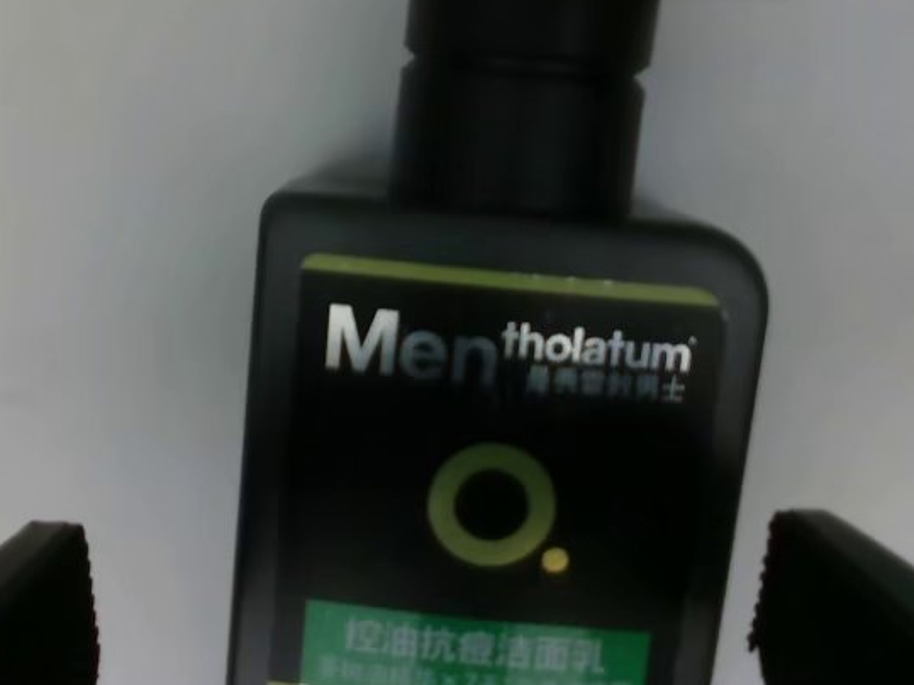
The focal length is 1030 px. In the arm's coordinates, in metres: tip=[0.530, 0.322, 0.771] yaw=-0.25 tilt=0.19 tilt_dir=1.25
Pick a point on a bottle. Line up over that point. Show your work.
Bottle: at (497, 448)
Where the gripper would land: (421, 536)
Gap right in the image ≈ 0.008 m
Gap up in the image ≈ 0.011 m
Image right, in the arm's axes = (cos(yaw), sin(yaw)) = (cos(-0.25), sin(-0.25)) = (0.969, -0.247)
Image up, in the arm's axes = (-sin(yaw), cos(yaw)) = (0.247, 0.969)
Move = gap right * image right + gap up * image up = 0.008 * (0.969, -0.247) + 0.011 * (0.247, 0.969) = (0.010, 0.009) m
Target = tip + move = (0.530, 0.322) + (0.010, 0.009) = (0.540, 0.331) m
Length of the move = sqrt(0.010^2 + 0.009^2) = 0.013 m
Lined up to begin with (within 0.02 m)? 0.013 < 0.02, so yes
